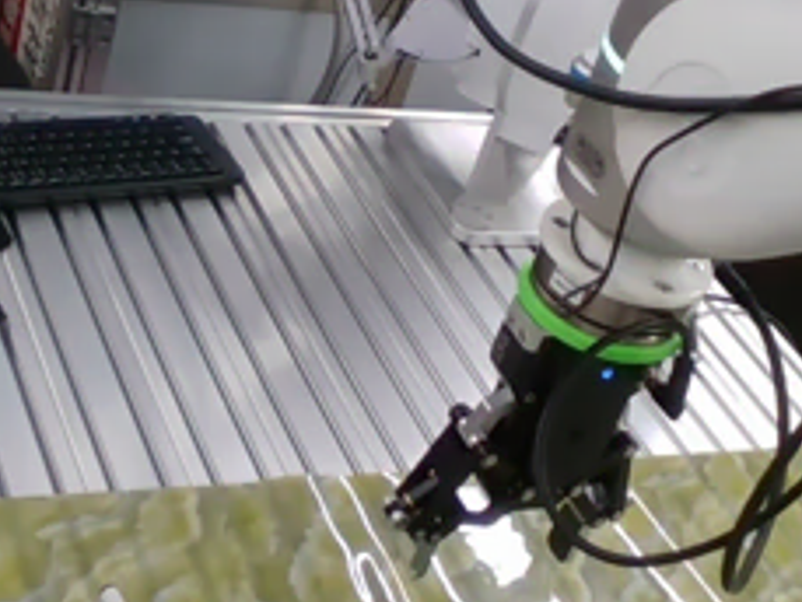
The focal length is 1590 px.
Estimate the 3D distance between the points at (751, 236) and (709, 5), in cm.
8.1
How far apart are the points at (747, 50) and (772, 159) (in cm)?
3.7
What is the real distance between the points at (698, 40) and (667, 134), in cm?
3.5
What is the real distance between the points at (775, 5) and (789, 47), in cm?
1.8
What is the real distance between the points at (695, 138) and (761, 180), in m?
0.03
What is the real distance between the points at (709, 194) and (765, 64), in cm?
5.0
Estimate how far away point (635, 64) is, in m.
0.57
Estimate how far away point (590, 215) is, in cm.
74.9
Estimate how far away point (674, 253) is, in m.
0.74
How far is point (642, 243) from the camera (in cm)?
74.2
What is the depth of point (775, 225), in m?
0.54
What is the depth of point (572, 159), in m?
0.76
